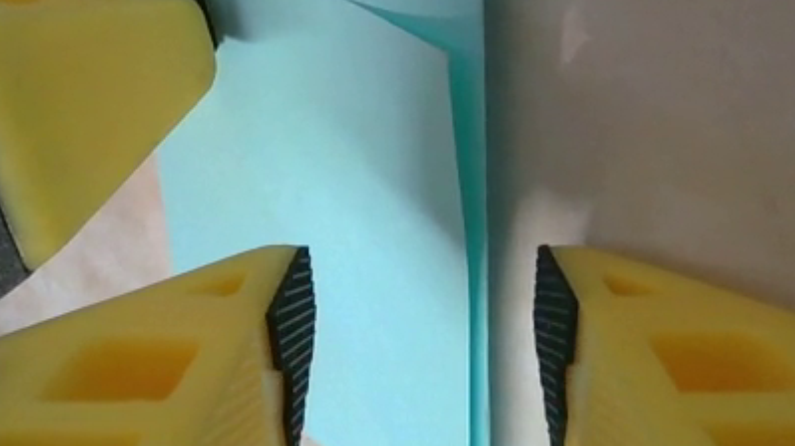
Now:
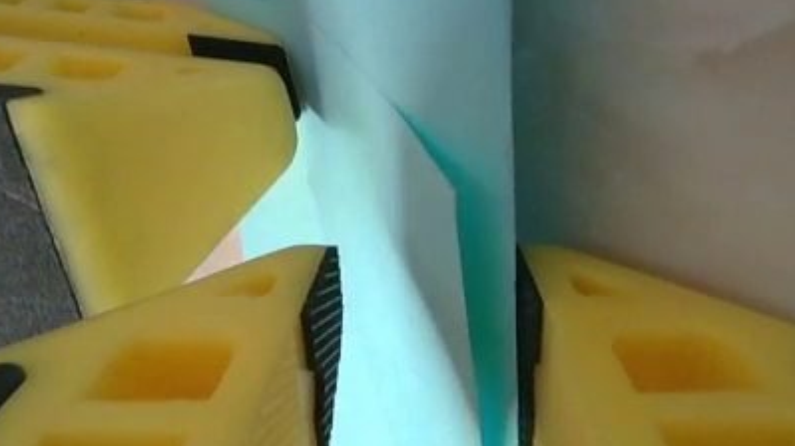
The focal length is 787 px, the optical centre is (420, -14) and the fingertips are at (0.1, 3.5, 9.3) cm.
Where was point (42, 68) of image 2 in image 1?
out of view
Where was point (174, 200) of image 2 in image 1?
[94, 119]
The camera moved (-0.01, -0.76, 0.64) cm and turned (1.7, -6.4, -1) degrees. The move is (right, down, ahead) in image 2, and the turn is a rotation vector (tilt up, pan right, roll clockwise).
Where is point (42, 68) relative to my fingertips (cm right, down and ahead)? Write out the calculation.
Same point in image 1: out of view, so can't triangulate
Depth ≈ 10.2 cm
Right of the camera = (x − centre x) × depth / focal length = (42 − 420) × 10.2 / 787 = -4.9 cm
Down from the camera = (y − centre y) × depth / focal length = (68 − (-14)) × 10.2 / 787 = 1.1 cm
From the fingertips = (right, down, depth) − fingertips = (-4.9, 1.1, 10.2) − (0.1, 3.5, 9.3) = (-5.0, -2.4, 0.9) cm
If I closed now, would that point be between the fingertips? no
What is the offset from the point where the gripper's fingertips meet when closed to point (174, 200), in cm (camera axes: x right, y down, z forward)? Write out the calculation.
Same point in image 1: (94, 119)
Lens distortion: small
With the camera's turn undone = (94, 119) rotated by (-1.7, 6.4, 1) degrees = (189, 133)
Parallax in y = 133 − 200 = -67 px
Pixels from centre = 133 − (-14) = 147 px
Depth = (focal length × move down − pixels from centre × move ahead) / parallax = (787 × (-0.76) − 147 × 0.64) / (-67) = (-598.12 − 94.08) / (-67) = -692.2 / (-67) = 10.3 cm
Right of the camera = (x − centre x) × depth / focal length = (174 − 420) × 10.3 / 787 = -3.2 cm
Down from the camera = (y − centre y) × depth / focal length = (200 − (-14)) × 10.3 / 787 = 2.8 cm
From the fingertips = (right, down, depth) − fingertips = (-3.2, 2.8, 10.3) − (0.1, 3.5, 9.3) = (-3.3, -0.7, 1.0) cm
If I closed now, would that point be between the fingertips? maybe
